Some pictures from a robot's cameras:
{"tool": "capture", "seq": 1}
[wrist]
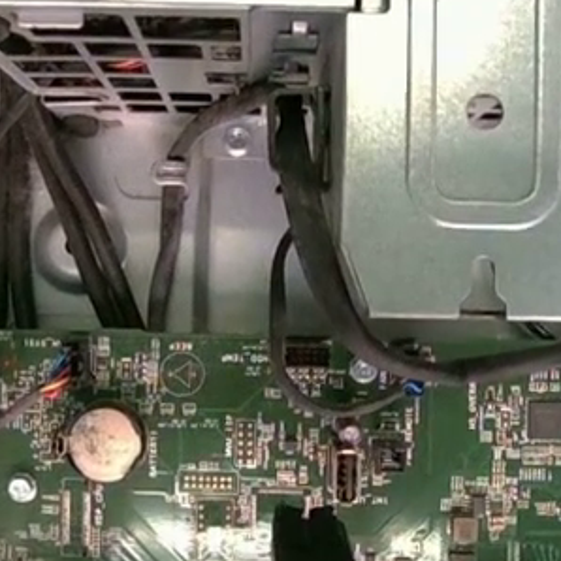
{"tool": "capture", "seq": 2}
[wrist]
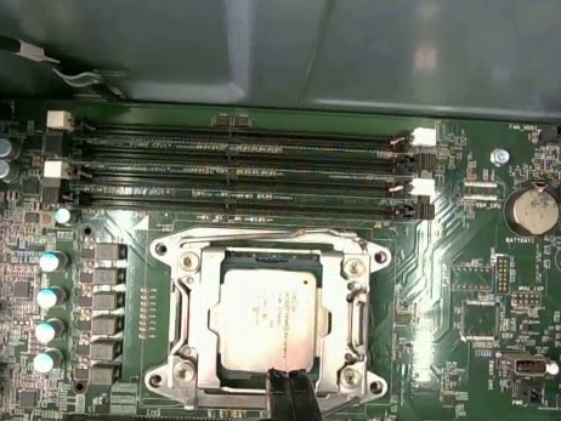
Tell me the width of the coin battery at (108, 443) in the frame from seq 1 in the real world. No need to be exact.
About 20 millimetres
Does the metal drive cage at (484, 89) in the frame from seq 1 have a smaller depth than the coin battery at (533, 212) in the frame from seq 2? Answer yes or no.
Yes
